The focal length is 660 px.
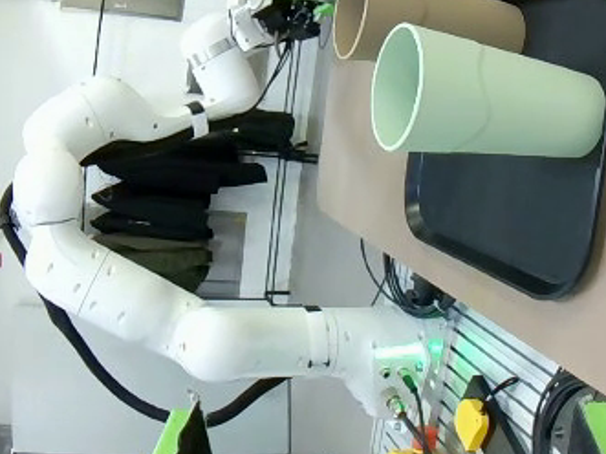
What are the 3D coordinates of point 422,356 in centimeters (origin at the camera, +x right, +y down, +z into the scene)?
(17.9, 19.6, 98.5)

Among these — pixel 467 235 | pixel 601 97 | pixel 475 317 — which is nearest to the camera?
pixel 601 97

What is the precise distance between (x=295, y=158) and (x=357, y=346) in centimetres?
327.0

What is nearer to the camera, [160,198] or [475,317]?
[475,317]

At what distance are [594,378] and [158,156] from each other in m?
3.627

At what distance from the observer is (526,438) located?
0.752 meters

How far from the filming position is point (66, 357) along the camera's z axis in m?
4.123

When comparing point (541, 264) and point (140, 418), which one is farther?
point (140, 418)

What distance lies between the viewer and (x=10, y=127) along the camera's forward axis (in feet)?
12.917

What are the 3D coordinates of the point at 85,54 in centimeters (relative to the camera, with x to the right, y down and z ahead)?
(-139.2, -108.1, 397.0)

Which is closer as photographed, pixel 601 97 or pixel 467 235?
pixel 601 97

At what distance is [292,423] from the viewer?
4390mm

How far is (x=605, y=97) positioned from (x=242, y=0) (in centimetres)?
73.9

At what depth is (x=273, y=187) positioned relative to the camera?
14.290 ft

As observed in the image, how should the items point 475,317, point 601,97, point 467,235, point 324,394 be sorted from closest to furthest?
point 601,97 < point 467,235 < point 475,317 < point 324,394

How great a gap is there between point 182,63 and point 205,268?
51.13 inches

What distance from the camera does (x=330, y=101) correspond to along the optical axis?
112.1 centimetres

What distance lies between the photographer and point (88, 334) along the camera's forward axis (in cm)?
420.4

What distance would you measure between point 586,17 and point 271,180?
390.0 centimetres

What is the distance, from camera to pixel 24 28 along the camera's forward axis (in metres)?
3.861

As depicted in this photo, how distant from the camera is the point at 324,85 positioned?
4.242 meters

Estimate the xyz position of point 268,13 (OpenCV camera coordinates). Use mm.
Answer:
(-62, -348, 1052)

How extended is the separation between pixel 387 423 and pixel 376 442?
0.459ft
